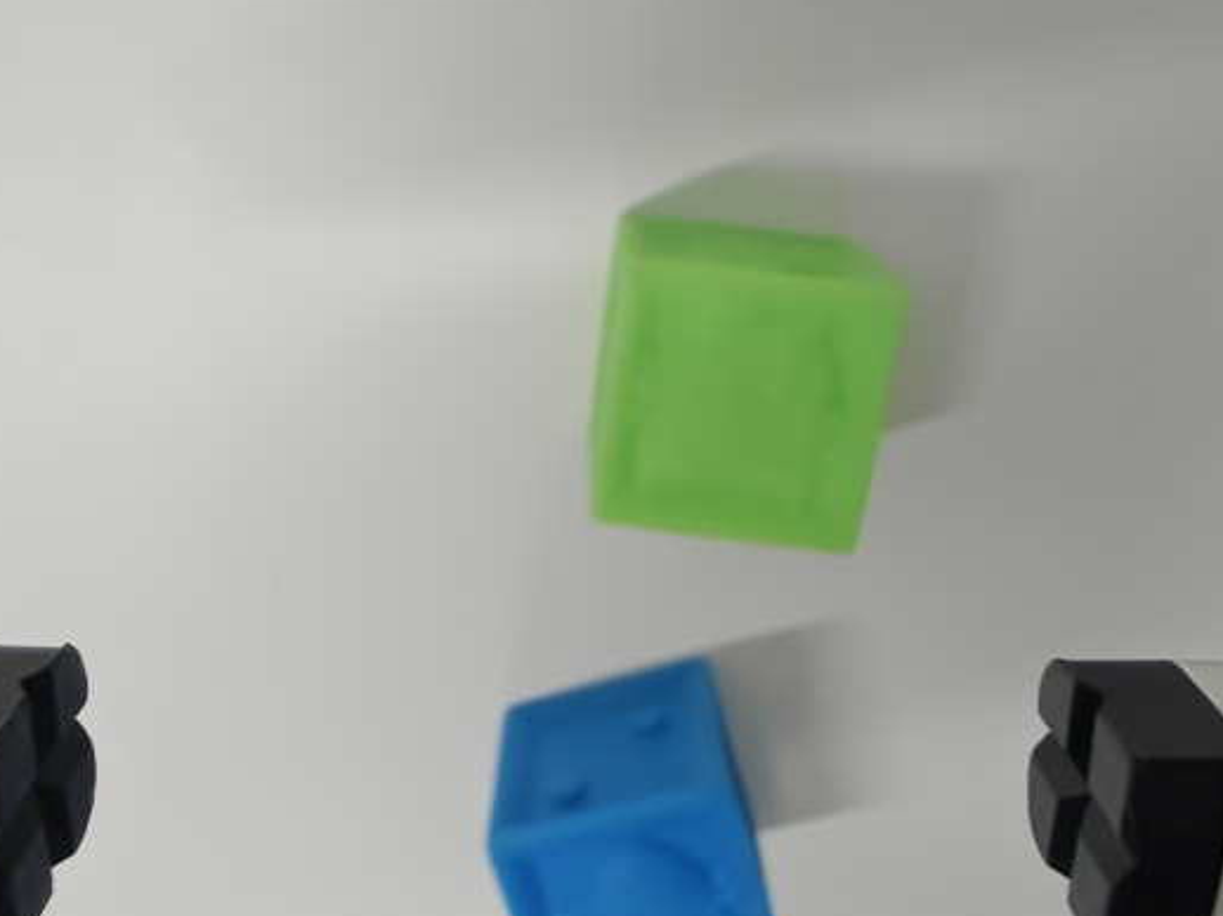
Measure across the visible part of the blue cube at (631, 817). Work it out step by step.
Physical span: about 5.5 cm
Edges: (492, 848), (741, 793)
Span in the image = sqrt((741 - 492)^2 + (848 - 793)^2) = 255 px
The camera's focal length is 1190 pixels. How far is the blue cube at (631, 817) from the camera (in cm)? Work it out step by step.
Distance = focal length * physical span / span in the image = 1190 * 5.5 / 255 = 25.7 cm
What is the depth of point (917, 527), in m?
0.293
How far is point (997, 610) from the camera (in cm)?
29.9
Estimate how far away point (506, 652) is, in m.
0.302
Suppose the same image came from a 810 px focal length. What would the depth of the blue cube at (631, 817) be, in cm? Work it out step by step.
Distance = focal length * physical span / span in the image = 810 * 5.5 / 255 = 17.5 cm
